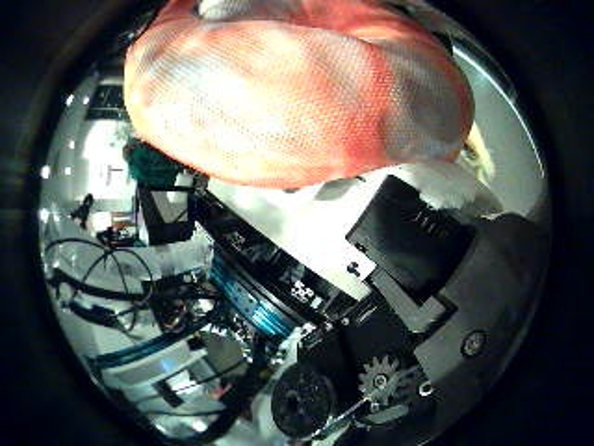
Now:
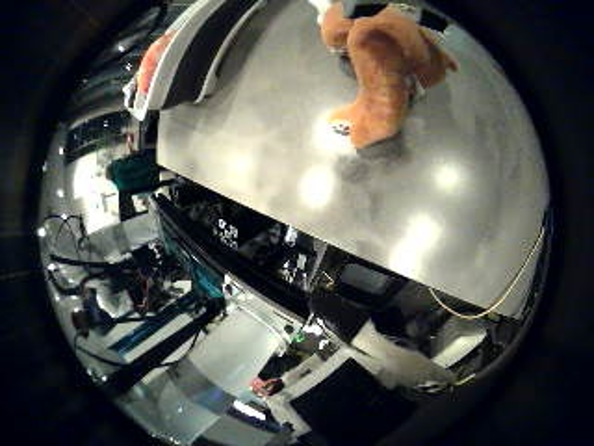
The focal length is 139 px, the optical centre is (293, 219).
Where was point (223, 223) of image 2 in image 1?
[300, 285]
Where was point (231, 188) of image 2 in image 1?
[317, 265]
